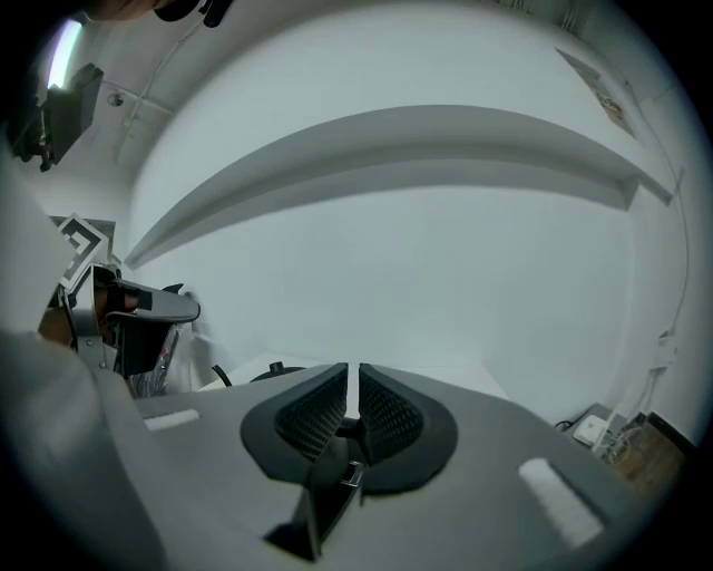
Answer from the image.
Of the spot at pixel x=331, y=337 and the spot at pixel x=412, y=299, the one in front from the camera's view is the spot at pixel x=412, y=299.
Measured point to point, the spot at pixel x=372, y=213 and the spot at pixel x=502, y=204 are 41.2 cm apart.
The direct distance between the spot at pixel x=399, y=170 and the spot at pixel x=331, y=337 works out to 58.9 cm.
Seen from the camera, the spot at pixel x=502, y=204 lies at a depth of 38.5 cm.
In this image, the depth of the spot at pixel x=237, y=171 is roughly 49.2 cm.
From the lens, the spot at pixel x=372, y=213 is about 49.1 cm away.
